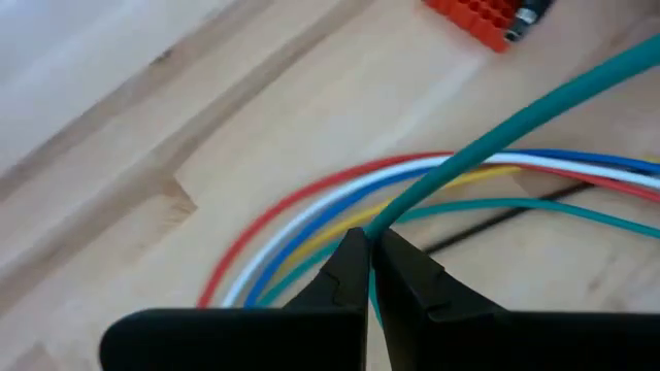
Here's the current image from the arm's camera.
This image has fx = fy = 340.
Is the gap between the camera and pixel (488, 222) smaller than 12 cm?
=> no
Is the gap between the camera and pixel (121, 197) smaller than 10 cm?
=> no
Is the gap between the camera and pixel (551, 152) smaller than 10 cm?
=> no
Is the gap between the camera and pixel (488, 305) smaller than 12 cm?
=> yes
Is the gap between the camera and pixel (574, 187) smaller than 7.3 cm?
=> no
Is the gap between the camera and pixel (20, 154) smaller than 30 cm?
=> yes
